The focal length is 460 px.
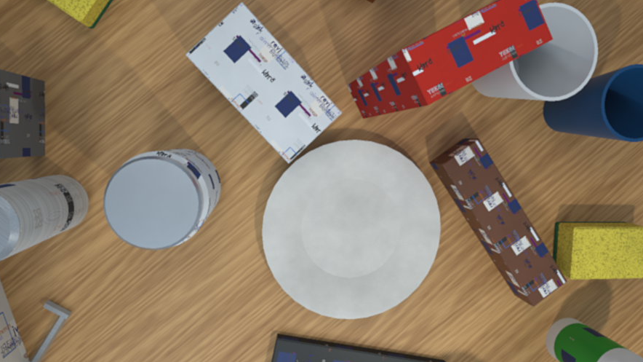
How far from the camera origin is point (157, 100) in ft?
1.45

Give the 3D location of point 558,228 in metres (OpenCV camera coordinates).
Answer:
(0.260, 0.052, 0.501)

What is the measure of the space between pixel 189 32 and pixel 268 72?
115 mm

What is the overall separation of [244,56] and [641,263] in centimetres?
46.0

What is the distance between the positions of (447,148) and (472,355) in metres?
0.23

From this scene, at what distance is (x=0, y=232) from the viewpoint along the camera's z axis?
309mm

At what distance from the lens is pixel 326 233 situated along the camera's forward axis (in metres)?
0.47

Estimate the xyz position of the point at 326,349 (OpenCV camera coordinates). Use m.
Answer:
(0.006, 0.175, 0.473)

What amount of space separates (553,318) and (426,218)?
0.20 meters

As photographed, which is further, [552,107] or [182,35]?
[552,107]

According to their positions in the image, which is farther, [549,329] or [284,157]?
[549,329]

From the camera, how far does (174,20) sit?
438mm

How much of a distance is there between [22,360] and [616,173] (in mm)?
648

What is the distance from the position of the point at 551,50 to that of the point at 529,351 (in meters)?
0.33

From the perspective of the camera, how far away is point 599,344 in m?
0.46

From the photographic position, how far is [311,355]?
0.47 meters

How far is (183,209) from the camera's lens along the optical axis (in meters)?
0.33

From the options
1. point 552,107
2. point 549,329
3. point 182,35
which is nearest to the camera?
point 182,35

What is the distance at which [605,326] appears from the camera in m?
0.53

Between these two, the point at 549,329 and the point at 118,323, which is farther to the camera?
the point at 549,329

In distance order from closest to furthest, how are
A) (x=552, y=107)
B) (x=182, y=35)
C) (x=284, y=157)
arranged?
1. (x=284, y=157)
2. (x=182, y=35)
3. (x=552, y=107)

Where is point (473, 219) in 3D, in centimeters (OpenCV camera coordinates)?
(15.6, 4.0, 46.8)

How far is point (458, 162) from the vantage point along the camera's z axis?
0.45 m
